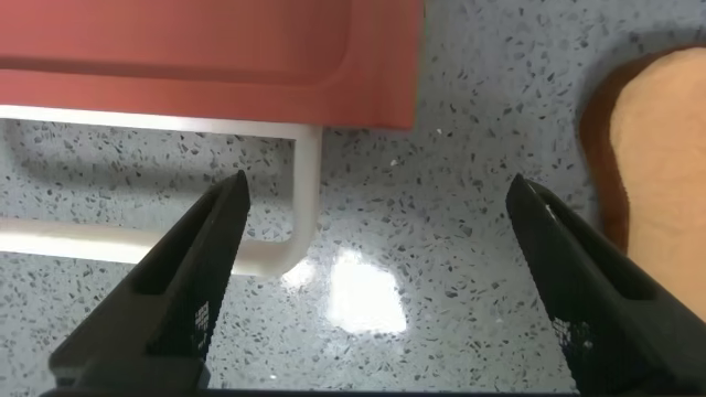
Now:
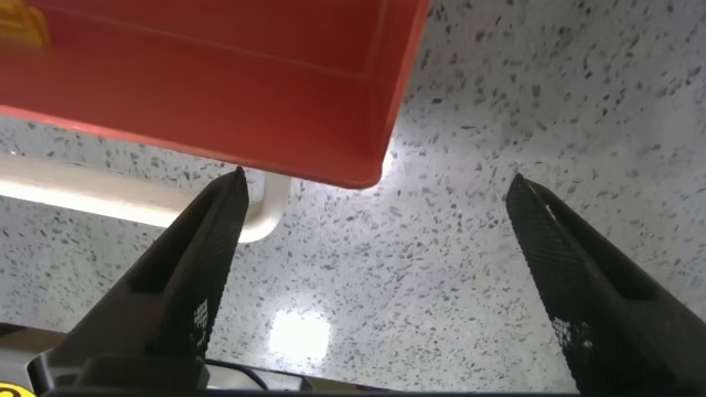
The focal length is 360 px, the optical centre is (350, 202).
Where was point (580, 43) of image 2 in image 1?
[488, 376]
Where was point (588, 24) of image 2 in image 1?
[488, 366]
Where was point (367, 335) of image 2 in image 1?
out of view
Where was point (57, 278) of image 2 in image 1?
out of view
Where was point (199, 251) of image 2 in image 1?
on the gripper
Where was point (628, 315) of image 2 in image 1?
on the gripper
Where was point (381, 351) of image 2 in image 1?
out of view
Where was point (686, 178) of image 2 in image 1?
out of view
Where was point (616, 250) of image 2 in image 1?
on the gripper
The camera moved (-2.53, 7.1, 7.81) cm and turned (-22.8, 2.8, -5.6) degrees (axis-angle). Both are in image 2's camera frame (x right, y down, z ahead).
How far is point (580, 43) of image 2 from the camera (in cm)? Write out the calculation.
In image 1: (488, 376)
Lens distortion: small
Without the rotation = (488, 376) rotated by (22.8, -2.8, 5.6) degrees = (446, 230)
Parallax in y = 230 - 43 = 187 px
Pixels from centre = 230 - 202 = 28 px
Depth = (focal length * move down - pixels from centre * move ahead) / parallax = (360 * 7.1 - 28 * 7.81) / 187 = (2556 - 218.68) / 187 = 2337.32 / 187 = 12.5 cm
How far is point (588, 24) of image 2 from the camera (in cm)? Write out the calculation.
In image 1: (488, 366)
Lens distortion: small
Without the rotation = (488, 366) rotated by (22.8, -2.8, 5.6) degrees = (448, 222)
Parallax in y = 222 - 24 = 198 px
Pixels from centre = 222 - 202 = 20 px
Depth = (focal length * move down - pixels from centre * move ahead) / parallax = (360 * 7.1 - 20 * 7.81) / 198 = (2556 - 156.2) / 198 = 2399.8 / 198 = 12.1 cm
